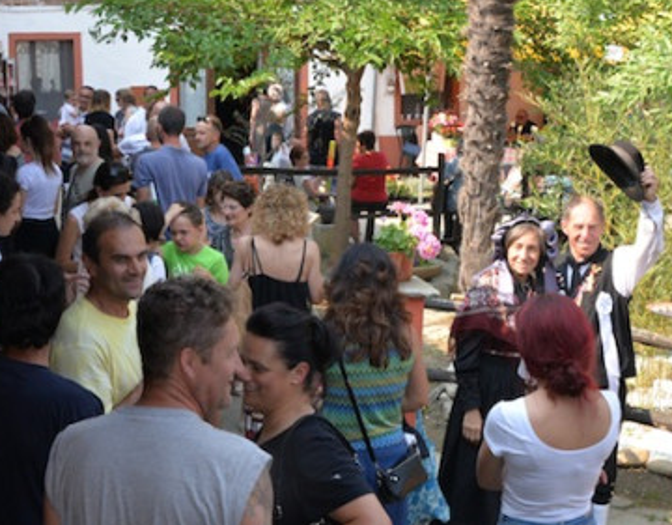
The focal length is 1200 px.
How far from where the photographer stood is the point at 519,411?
160 inches

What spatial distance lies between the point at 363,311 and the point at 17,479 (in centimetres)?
155

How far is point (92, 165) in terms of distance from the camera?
9957 mm

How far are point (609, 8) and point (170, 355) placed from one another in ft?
33.9

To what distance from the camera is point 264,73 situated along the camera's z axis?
1409 cm

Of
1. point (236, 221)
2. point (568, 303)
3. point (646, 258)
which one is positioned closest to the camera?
point (568, 303)

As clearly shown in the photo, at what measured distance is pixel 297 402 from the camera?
11.2 feet

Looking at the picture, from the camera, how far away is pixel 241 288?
598 centimetres

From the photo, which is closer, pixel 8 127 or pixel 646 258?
pixel 646 258

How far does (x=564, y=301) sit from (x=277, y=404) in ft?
3.92

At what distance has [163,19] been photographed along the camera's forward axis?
47.0 ft

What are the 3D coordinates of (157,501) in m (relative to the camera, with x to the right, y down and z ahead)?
(-0.42, 0.56, 2.76)

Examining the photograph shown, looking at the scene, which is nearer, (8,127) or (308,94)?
(8,127)

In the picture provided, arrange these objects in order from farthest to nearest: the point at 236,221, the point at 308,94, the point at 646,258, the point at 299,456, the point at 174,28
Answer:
the point at 308,94 → the point at 174,28 → the point at 236,221 → the point at 646,258 → the point at 299,456

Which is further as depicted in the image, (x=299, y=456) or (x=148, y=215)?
(x=148, y=215)

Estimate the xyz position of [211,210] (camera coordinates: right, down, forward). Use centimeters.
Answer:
(-85, -35, 823)

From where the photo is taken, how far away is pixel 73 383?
375cm

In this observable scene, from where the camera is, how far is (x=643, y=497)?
7.41 metres

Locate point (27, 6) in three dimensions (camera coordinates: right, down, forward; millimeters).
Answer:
(-6375, -5252, 25014)

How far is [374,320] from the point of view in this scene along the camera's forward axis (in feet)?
15.2

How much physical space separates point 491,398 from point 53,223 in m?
4.74

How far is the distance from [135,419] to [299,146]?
17481 mm

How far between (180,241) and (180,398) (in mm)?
3674
